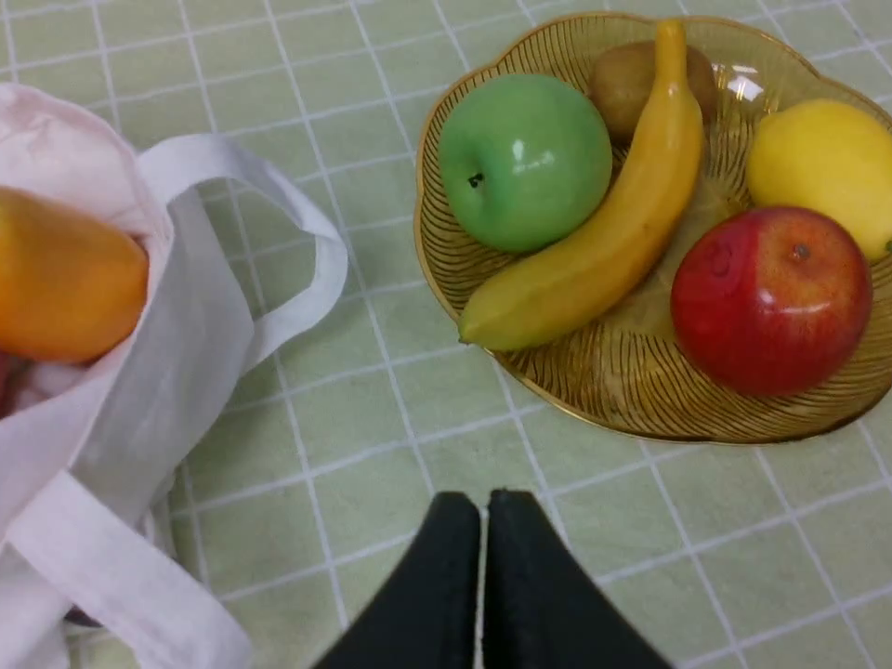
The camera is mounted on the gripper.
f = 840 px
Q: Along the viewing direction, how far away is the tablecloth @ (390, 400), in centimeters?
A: 37.8 cm
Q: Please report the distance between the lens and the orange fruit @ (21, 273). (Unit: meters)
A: 0.285 m
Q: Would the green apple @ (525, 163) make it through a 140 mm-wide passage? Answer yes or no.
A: yes
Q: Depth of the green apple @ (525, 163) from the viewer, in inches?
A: 14.2 in
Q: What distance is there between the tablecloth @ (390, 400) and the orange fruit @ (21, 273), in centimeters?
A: 15.7 cm
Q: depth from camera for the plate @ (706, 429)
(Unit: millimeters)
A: 362 mm
